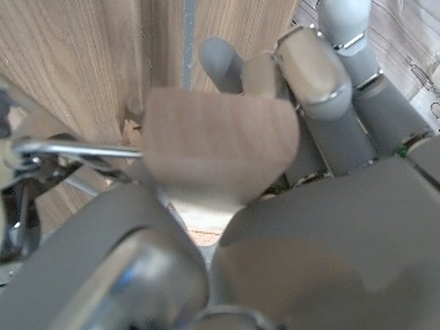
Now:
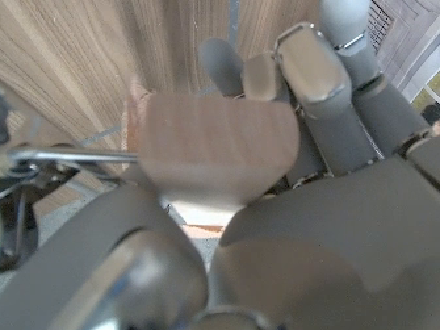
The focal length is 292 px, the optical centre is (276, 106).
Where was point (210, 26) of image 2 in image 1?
[165, 66]
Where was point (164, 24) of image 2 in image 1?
[120, 64]
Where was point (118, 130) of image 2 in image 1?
hidden
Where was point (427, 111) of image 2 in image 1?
hidden
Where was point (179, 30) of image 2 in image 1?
[134, 70]
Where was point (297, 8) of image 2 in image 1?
[248, 48]
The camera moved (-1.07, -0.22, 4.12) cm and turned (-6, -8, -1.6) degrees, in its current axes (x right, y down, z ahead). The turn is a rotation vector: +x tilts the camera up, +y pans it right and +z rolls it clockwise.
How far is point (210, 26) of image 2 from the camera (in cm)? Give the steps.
In image 1: (165, 66)
Lens distortion: small, but non-square pixels can throw off triangulation
Depth ≈ 48.0 cm
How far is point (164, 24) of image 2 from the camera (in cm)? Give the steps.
In image 1: (120, 64)
Lens distortion: small, but non-square pixels can throw off triangulation
Depth ≈ 42.1 cm
